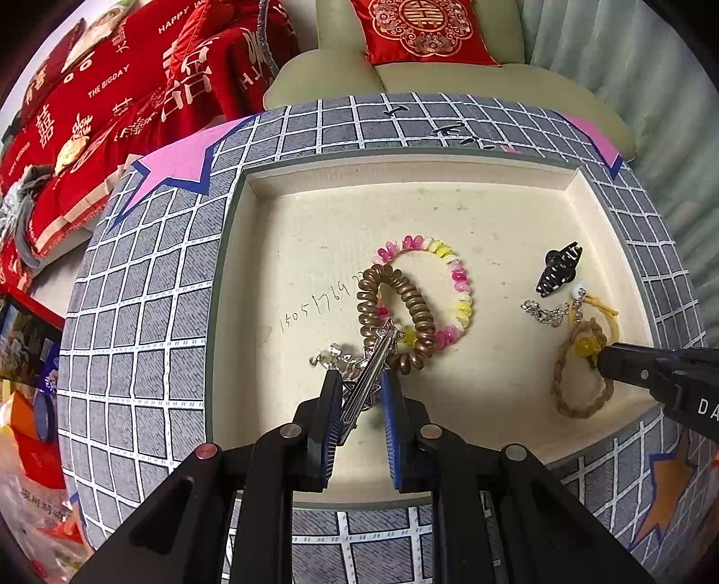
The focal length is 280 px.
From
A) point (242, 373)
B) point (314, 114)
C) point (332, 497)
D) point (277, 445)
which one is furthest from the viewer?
point (314, 114)

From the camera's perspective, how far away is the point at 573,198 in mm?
189

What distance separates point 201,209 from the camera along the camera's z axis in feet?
0.681

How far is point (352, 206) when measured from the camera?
0.192 meters

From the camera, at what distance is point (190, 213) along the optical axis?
0.209 metres

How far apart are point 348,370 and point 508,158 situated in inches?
7.77

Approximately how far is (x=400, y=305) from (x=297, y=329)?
62 mm

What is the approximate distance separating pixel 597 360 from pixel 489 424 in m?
0.092

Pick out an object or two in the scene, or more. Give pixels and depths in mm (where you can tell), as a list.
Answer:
- bronze coil hair tie (398,310)
- silver star hair clip (369,373): 121 mm

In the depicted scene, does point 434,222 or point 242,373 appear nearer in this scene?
point 242,373

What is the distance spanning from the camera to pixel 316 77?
1.348 ft

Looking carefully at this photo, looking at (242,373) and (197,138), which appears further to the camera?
(197,138)

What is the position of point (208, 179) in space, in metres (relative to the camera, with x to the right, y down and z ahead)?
(-0.154, -0.128, 0.224)

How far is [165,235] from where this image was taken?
202mm

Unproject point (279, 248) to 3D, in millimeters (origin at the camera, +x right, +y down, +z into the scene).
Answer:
(-57, -41, 182)

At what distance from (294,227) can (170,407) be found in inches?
6.10

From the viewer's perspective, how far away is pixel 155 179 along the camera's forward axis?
240 millimetres

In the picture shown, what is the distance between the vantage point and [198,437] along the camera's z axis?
14.0 cm
